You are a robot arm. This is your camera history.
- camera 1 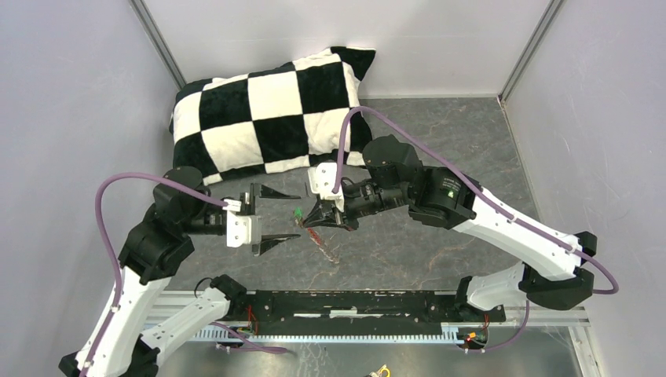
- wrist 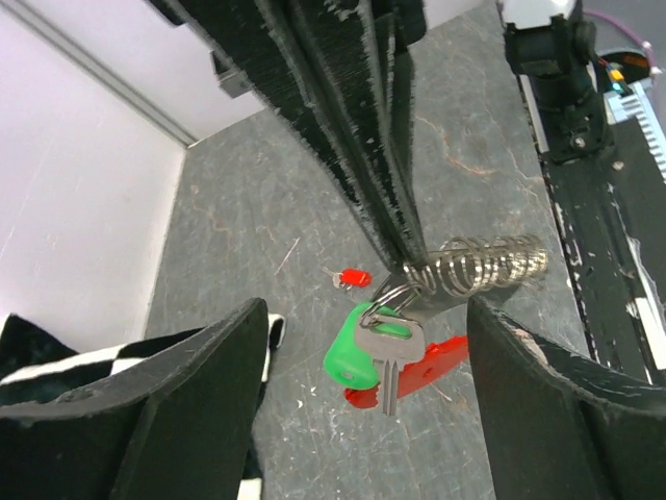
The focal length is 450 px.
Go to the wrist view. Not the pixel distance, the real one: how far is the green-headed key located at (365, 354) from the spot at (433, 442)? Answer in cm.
36.5 cm
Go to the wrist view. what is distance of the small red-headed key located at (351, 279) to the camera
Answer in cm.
Around 61.6 cm.
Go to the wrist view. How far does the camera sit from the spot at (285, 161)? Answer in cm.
I'd say 82.3 cm.
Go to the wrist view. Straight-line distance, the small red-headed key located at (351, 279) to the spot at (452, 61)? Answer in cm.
38.8 cm or so.
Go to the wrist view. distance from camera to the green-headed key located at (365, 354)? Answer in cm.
Its depth is about 16.0 cm.
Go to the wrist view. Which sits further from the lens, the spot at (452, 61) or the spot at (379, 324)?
The spot at (452, 61) sits farther back.
